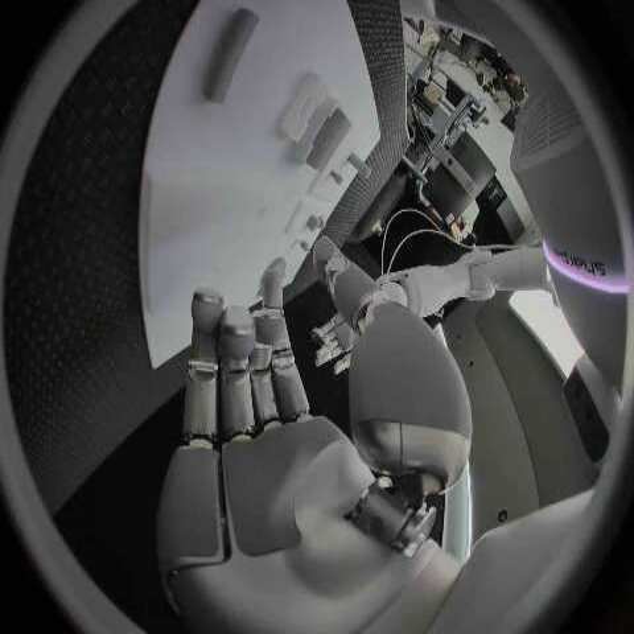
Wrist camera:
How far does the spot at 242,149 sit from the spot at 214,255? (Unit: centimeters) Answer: 9.9 cm
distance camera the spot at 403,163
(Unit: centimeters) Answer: 92.6 cm
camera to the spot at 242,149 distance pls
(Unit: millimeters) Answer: 120 mm
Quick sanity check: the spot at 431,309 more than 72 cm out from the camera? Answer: nope
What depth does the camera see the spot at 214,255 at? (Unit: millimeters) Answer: 181 mm
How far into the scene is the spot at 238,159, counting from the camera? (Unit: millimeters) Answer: 123 mm
